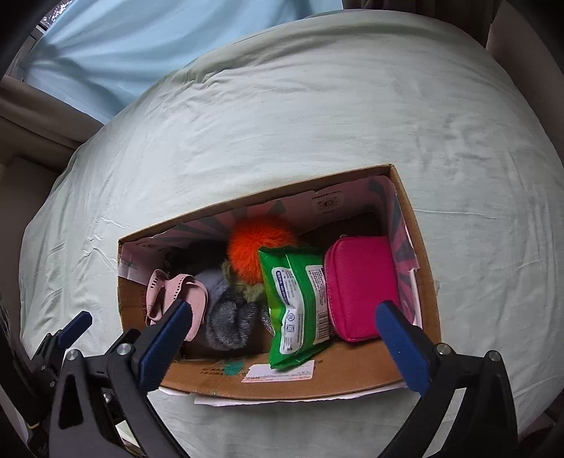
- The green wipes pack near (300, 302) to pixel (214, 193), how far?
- I'd say 210 mm.
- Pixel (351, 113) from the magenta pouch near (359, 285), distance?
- They're about 242 mm apart.
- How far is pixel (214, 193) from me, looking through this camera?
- Maybe 303 mm.
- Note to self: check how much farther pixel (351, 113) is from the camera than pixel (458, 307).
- My estimate is 84 mm.
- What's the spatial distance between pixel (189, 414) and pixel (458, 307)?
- Estimated: 411 mm.
